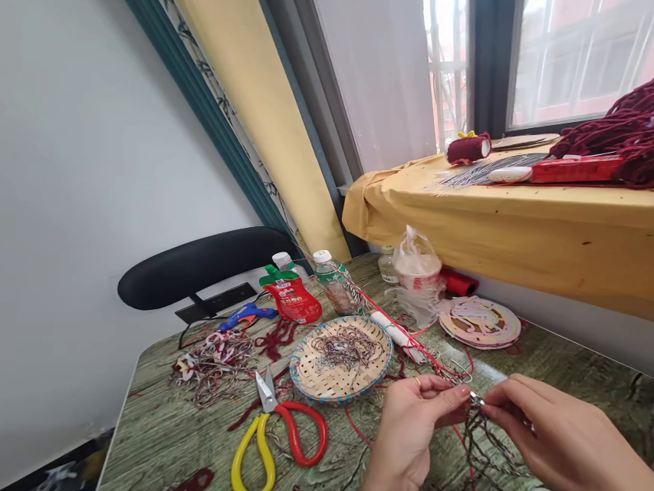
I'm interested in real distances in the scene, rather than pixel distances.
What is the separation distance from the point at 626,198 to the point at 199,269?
969 millimetres

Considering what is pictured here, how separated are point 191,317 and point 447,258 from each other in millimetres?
962

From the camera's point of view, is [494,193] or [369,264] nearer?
[494,193]

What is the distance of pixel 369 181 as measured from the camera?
1.872ft

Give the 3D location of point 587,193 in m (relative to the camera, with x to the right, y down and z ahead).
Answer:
(0.313, -0.084, 0.250)

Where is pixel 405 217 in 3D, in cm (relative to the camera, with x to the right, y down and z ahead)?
(16.3, -7.7, 48.0)

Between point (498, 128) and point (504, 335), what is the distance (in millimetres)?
905

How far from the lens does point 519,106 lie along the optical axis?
0.762 metres

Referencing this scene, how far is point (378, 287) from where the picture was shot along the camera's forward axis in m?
0.627

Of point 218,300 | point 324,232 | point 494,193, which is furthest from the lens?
point 218,300

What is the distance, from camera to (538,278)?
12.52 inches

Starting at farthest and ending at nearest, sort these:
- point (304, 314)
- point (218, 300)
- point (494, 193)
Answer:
point (218, 300)
point (304, 314)
point (494, 193)

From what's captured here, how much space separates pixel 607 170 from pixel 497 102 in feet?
2.416

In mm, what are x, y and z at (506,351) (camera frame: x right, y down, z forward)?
(297, 233, 364)

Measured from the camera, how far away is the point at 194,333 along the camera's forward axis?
0.659 m

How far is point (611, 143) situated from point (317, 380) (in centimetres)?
65.1

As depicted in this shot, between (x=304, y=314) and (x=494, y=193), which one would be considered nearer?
(x=494, y=193)

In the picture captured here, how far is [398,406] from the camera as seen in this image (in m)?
0.223

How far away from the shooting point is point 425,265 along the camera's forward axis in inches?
17.05

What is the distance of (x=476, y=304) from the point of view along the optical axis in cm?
44.6

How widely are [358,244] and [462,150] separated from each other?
45.2cm

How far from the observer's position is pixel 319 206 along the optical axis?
0.654 meters
